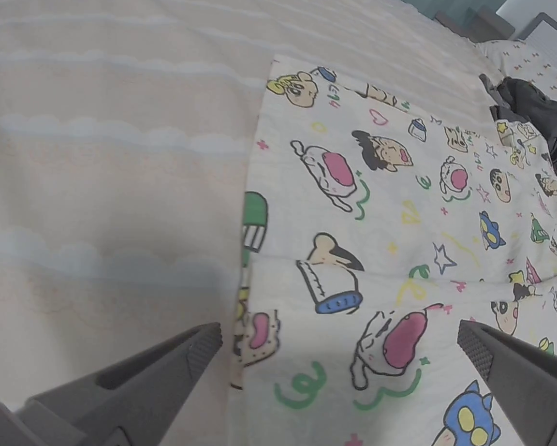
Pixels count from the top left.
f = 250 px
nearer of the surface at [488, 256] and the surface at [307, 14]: the surface at [488, 256]
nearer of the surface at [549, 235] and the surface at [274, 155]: the surface at [274, 155]
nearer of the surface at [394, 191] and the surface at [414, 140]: the surface at [394, 191]
